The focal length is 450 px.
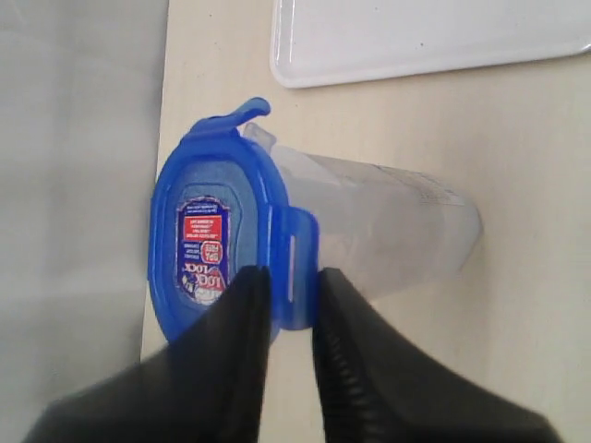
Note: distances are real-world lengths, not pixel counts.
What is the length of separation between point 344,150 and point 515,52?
0.131 metres

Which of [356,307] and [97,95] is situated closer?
[356,307]

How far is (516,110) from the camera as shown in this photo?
0.251 metres

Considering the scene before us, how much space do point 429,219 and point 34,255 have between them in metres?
0.427

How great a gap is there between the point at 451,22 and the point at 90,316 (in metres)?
0.477

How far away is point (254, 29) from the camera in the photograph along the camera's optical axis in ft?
1.385

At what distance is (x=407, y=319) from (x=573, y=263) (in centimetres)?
10.7

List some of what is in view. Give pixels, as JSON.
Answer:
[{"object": "lid", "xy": [217, 176]}, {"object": "container", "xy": [388, 221]}]

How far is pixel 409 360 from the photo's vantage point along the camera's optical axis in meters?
0.072

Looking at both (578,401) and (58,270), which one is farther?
(58,270)

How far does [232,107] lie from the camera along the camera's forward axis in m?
0.447

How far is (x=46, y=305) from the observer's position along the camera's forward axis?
1.617 ft

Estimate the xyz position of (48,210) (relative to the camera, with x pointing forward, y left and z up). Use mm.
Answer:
(484, 259, -11)

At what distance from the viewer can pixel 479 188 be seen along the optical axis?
26.6 cm

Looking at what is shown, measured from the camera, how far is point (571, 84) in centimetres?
23.2

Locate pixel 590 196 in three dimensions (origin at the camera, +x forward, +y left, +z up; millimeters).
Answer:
(225, -146, 2)

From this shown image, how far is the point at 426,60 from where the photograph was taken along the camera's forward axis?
0.289m

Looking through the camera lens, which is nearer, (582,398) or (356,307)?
(356,307)
